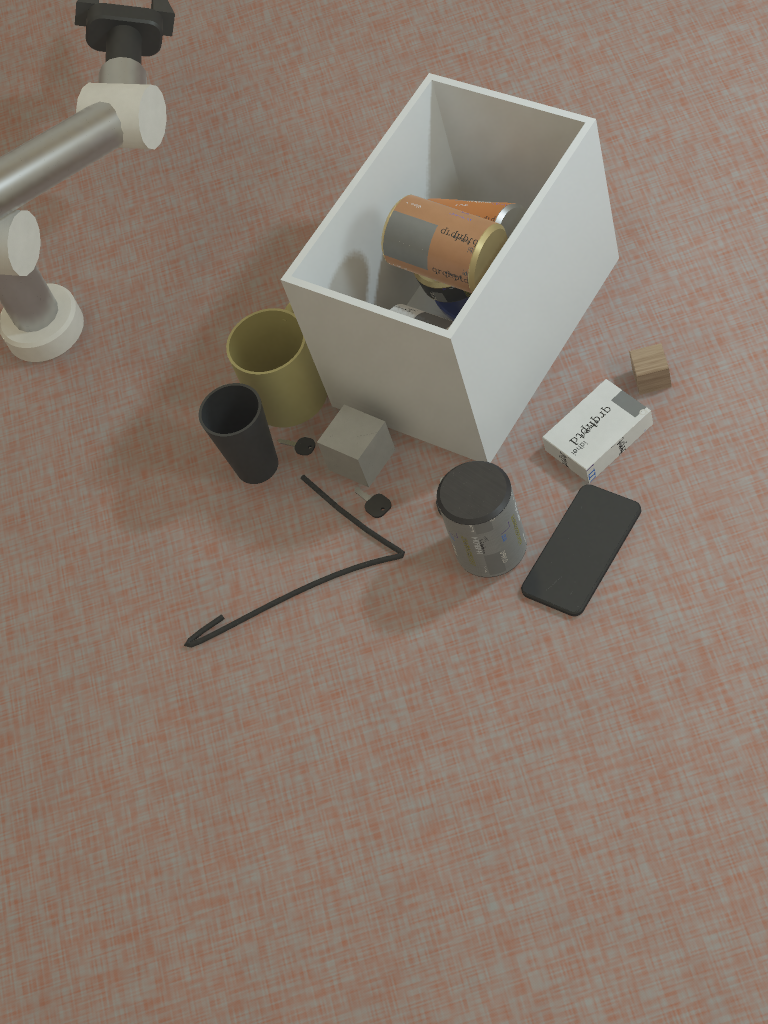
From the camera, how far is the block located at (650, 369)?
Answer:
Estimated at 191 centimeters.
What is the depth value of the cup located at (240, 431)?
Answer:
Roughly 189 centimeters from the viewpoint.
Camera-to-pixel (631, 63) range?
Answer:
I'd say 220 centimeters.
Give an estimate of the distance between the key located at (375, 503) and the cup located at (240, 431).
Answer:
My estimate is 16 centimeters.
